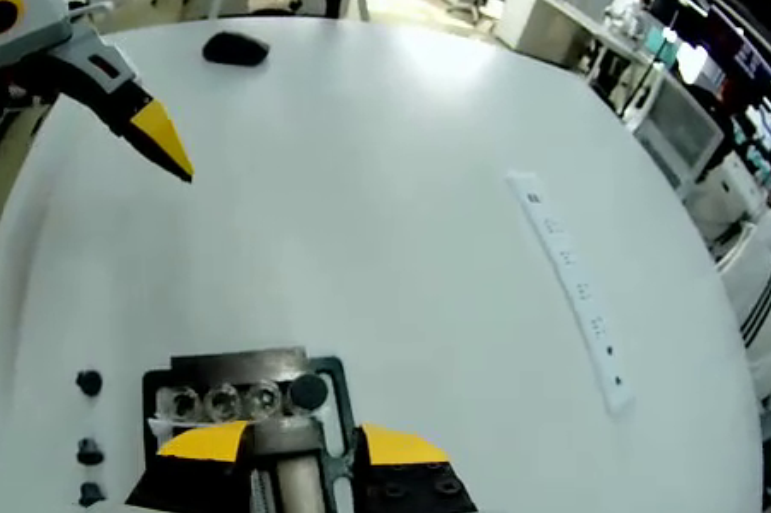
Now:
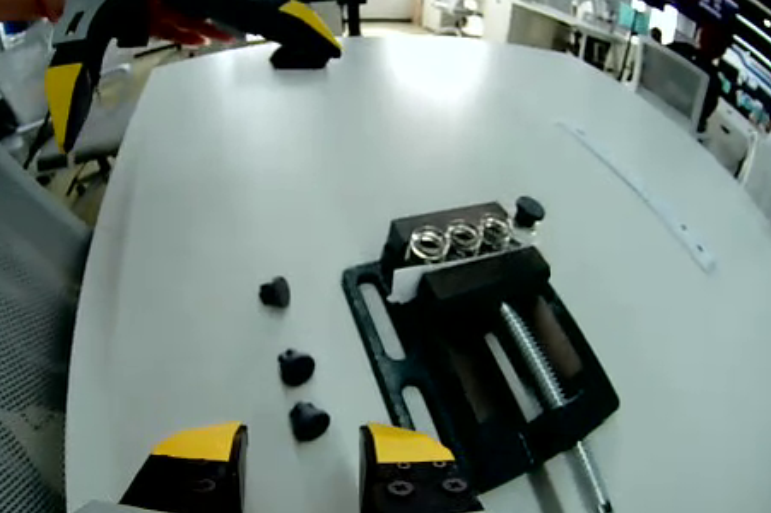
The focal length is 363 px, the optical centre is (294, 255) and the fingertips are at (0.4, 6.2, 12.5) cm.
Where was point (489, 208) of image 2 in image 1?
[285, 358]
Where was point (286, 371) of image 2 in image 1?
[80, 458]
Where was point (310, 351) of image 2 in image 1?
[102, 443]
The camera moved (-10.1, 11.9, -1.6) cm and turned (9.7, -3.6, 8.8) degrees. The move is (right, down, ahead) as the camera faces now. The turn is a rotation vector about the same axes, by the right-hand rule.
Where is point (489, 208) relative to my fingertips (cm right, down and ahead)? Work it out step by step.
In image 1: (285, 358)
Lens distortion: large, but it has little effect on this depth
Without the rotation = (285, 358) rotated by (-9.7, 3.6, -8.8) degrees = (330, 427)
Disparity in y = 427 - 208 = 219 px
Pixels from centre = 427 - 255 = 172 px
Depth = (focal length * move down - pixels from centre * move ahead) / disparity = (363 * 11.9 - 172 * (-1.6)) / 219 = (4319.7 - (-275.2)) / 219 = 4594.9 / 219 = 21.0 cm
Right of the camera: about 12.7 cm
Down from the camera: about -3.1 cm
From the fingertips = (right, down, depth) - fingertips = (12.7, -3.1, 21.0) - (0.4, 6.2, 12.5) = (12.3, -9.3, 8.5) cm
Between the fingers? no
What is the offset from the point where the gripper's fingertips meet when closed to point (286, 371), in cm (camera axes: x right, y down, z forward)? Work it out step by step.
In image 1: (80, 458)
Lens distortion: too large to triangulate
Depth: about 17.5 cm
Right of the camera: about -0.4 cm
Down from the camera: about 5.8 cm
From the fingertips = (right, down, depth) - fingertips = (-0.4, 5.8, 17.5) - (0.4, 6.2, 12.5) = (-0.8, -0.4, 5.0) cm
Between the fingers? no
